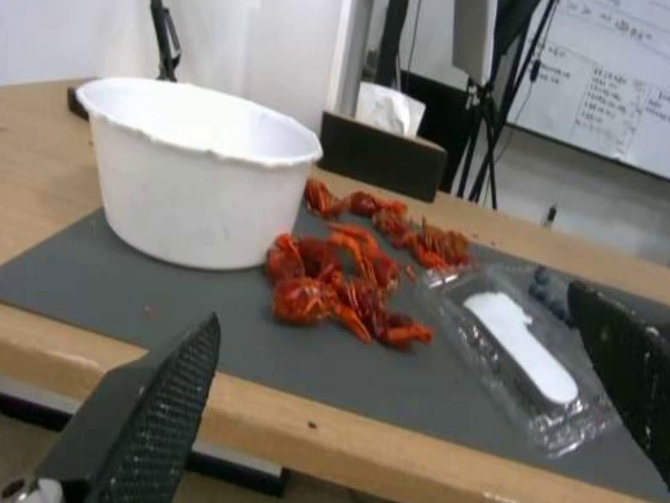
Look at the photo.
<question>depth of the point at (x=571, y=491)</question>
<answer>about 27.5cm</answer>
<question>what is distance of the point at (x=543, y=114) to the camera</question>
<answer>about 250.5cm</answer>
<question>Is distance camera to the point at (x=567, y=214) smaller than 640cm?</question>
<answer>yes</answer>
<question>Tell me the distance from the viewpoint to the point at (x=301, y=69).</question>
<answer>about 80.8cm</answer>
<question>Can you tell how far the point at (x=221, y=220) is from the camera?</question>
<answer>about 37.1cm</answer>
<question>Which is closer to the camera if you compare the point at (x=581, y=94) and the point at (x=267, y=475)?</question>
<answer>the point at (x=267, y=475)</answer>
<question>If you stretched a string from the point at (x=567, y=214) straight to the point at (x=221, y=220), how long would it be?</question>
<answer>about 309.7cm</answer>
